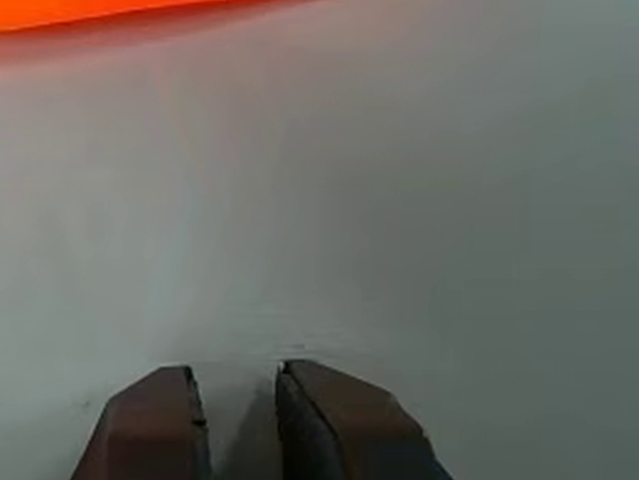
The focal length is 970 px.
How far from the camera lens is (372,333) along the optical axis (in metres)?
0.103

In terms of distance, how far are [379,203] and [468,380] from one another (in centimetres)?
2.4

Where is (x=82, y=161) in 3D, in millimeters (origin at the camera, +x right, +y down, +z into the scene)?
(-28, -9, 112)

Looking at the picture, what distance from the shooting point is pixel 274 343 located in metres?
0.102

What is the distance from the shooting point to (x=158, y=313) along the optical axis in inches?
3.99

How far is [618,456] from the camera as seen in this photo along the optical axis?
96 millimetres

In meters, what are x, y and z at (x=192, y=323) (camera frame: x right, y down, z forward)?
(-0.013, 0.009, 0.102)

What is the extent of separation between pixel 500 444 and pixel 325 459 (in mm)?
24

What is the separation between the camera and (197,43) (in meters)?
0.124

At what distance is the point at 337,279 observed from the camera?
0.106 m

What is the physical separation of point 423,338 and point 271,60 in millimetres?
42

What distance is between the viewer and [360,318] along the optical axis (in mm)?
104

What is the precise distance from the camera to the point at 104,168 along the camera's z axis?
0.366ft

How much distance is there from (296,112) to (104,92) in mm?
23

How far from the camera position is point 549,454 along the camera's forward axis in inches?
3.75

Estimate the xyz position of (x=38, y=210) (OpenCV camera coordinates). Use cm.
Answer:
(-3.2, -0.4, 10.7)
